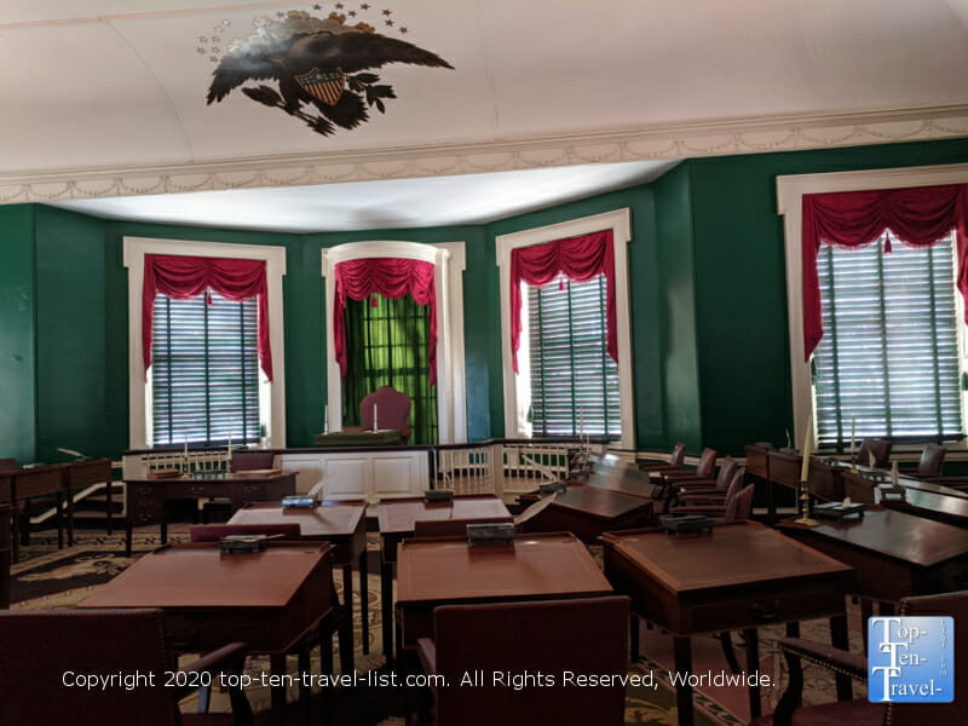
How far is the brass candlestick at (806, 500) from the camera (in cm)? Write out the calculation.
Opposite edges: (801, 480), (810, 526)
Real span ≈ 21.0 cm
Span in pixels = sqrt((810 - 801)^2 + (526 - 480)^2) = 47 px
Focal length ≈ 670 px
Distance = focal length * real span / span in pixels = 670 * 21.0 / 47 = 299.4 cm
